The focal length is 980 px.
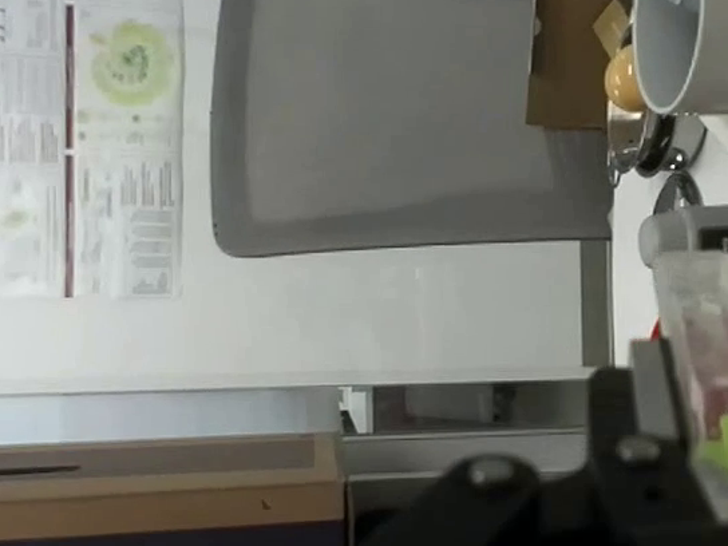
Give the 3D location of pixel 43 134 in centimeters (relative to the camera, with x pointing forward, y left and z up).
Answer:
(230.9, 67.8, 29.9)

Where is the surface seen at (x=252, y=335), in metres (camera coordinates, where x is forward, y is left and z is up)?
(2.363, 0.250, -0.145)

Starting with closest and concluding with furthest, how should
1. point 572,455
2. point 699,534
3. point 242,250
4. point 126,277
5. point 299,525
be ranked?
point 699,534 < point 299,525 < point 242,250 < point 572,455 < point 126,277

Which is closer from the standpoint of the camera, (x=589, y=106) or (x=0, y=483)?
(x=0, y=483)

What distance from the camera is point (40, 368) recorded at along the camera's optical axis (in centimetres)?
230.9

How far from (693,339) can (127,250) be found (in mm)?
2236

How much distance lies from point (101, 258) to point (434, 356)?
2.575ft

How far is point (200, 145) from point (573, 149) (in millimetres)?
1428

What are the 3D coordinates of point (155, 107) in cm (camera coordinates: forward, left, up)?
(232.7, 45.0, 36.8)

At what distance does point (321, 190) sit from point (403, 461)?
416 millimetres

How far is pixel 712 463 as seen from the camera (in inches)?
5.63

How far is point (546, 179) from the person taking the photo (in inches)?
40.55

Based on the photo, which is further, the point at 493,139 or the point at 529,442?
the point at 529,442

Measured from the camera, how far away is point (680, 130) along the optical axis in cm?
60.4

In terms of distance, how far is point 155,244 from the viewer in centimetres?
232.8

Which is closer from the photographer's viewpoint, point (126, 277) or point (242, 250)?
point (242, 250)

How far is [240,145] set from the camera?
1.067 m

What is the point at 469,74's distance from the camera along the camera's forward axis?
1063 millimetres

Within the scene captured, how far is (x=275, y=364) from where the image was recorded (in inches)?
93.38

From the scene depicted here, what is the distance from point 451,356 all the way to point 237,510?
1610 millimetres

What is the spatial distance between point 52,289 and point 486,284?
0.976 meters

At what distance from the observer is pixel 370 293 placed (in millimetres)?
2395

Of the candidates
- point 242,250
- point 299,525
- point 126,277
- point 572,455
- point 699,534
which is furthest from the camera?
point 126,277
